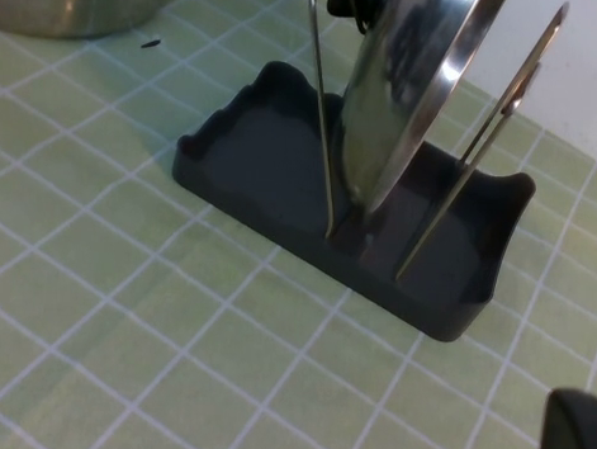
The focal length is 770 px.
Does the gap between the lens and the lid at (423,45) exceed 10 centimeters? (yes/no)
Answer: yes
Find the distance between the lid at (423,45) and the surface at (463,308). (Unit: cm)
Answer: ~16.6 centimeters
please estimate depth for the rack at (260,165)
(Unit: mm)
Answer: ~501 millimeters
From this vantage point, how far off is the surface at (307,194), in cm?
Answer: ~49.6 centimeters
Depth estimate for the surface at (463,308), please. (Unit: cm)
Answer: ~42.8 centimeters
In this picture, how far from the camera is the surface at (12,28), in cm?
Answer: ~51.5 centimeters
